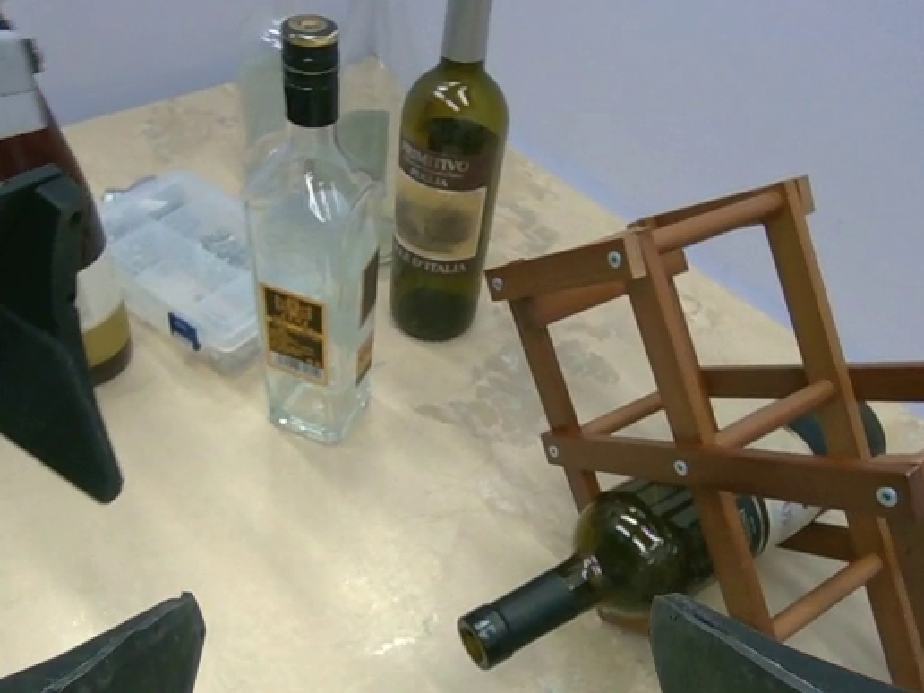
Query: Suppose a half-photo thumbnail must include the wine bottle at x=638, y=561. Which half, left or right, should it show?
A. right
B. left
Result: A
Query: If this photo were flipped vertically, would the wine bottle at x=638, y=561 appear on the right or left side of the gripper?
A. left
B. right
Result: B
